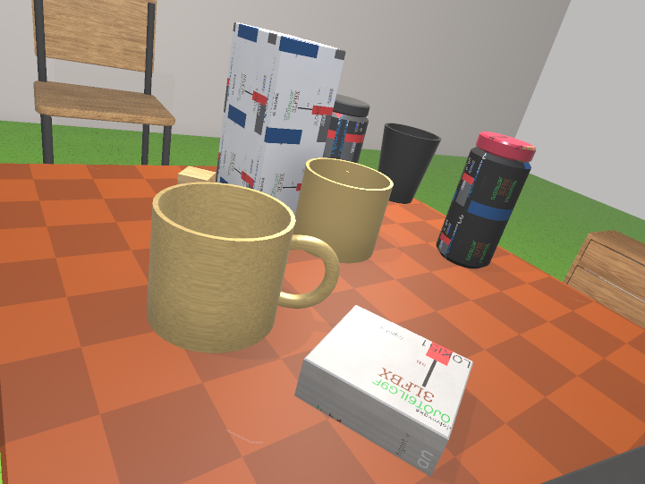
Is the mug seen at [222, 273] nearer than 40 centimetres to the camera or not?
[1] Yes
[2] No

[1]

Depth estimate for the jar seen at [484, 199], please.
[1] 144 centimetres
[2] 42 centimetres
[3] 78 centimetres

[2]

Work out how far pixel [175, 317] is from the camera's viewpoint.
[1] 55 centimetres
[2] 12 centimetres
[3] 117 centimetres
[4] 26 centimetres

[4]

Work out how far the cup seen at [406, 158] is from the camera's viewpoint.
[1] 57 centimetres
[2] 17 centimetres
[3] 31 centimetres
[4] 106 centimetres

[1]

